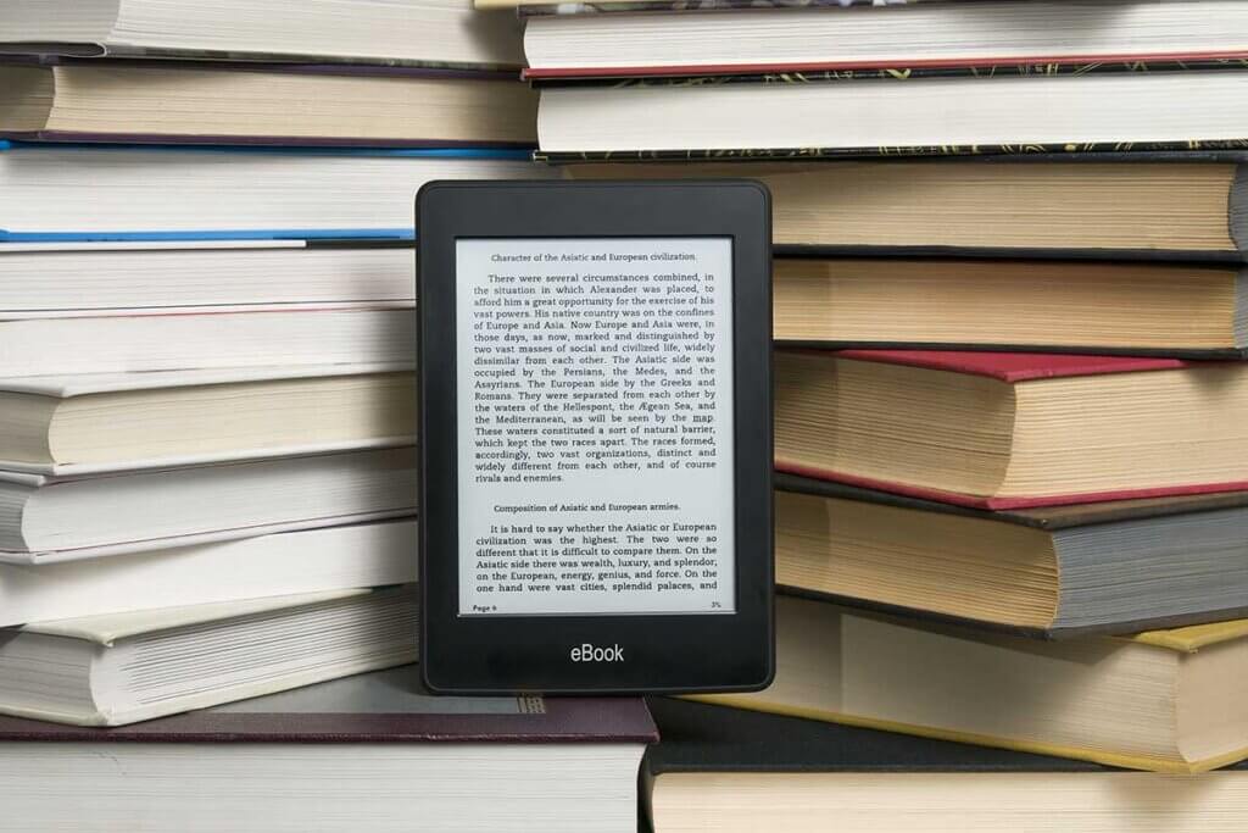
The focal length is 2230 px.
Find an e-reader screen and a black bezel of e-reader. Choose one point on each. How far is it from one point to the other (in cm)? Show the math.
E-reader screen: pixel (596, 427), depth ≈ 73.7 cm
Black bezel of e-reader: pixel (438, 495), depth ≈ 73.7 cm
Gap across the image ≈ 5.7 cm
Depth gap = 73.7 - 73.7 = 0.0 cm
Distance = sqrt(gap across the image^2 + depth gap^2) = sqrt(5.7^2 + 0.0^2) = 5.7 cm
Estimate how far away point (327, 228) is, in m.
0.771
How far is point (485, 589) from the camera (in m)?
0.738
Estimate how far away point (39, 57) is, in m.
0.715
